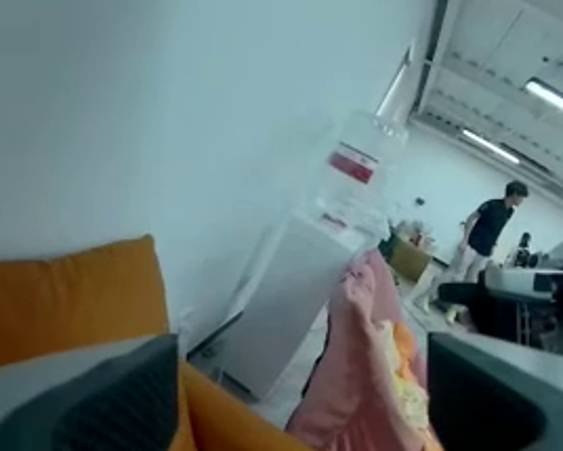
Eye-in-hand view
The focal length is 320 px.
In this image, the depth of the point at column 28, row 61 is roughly 26.8 centimetres.
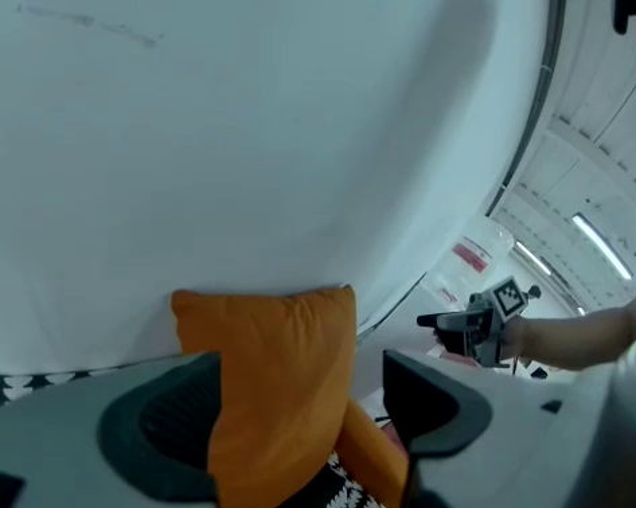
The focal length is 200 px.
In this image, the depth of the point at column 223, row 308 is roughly 22.1 centimetres.
